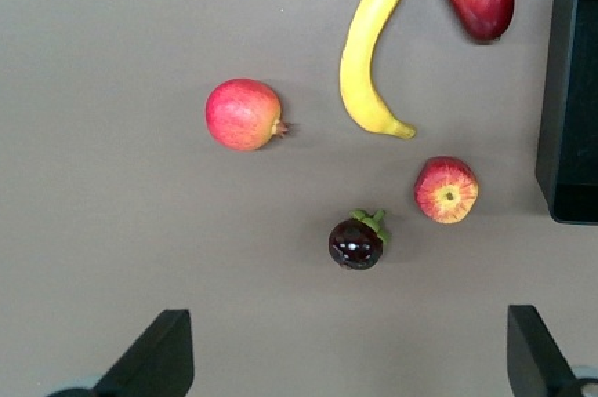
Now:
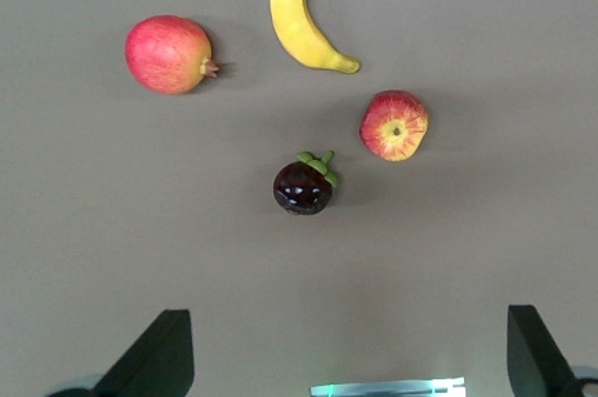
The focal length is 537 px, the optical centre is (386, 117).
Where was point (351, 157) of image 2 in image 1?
[402, 217]
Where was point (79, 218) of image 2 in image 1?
[140, 260]
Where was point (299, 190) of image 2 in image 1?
[353, 246]
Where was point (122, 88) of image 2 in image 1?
[194, 141]
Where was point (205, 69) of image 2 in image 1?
[275, 130]
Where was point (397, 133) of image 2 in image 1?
[450, 197]
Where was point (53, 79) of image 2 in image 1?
[132, 129]
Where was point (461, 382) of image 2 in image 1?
out of view
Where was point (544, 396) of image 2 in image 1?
on the gripper
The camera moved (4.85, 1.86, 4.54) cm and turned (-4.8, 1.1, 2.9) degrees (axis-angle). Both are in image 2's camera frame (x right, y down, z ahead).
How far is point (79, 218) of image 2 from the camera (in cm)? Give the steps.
Same point in image 1: (140, 260)
Lens distortion: small
With the camera's turn undone = (140, 260) rotated by (4.8, -1.1, -2.9) degrees = (139, 226)
Parallax in x = 139 - 79 = 60 px
Pixels from centre = 139 - 386 = -247 px
Depth = (focal length × move right - pixels from centre × move ahead) / parallax = (537 × 4.85 - (-247) × 4.54) / 60 = (2604.45 - (-1121.38)) / 60 = 3725.83 / 60 = 62.1 cm
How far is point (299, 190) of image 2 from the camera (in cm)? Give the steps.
Same point in image 1: (353, 246)
Lens distortion: small
With the camera's turn undone = (353, 246) rotated by (4.8, -1.1, -2.9) degrees = (349, 201)
Parallax in x = 349 - 299 = 50 px
Pixels from centre = 349 - 386 = -37 px
Depth = (focal length × move right - pixels from centre × move ahead) / parallax = (537 × 4.85 - (-37) × 4.54) / 50 = (2604.45 - (-167.98)) / 50 = 2772.43 / 50 = 55.4 cm
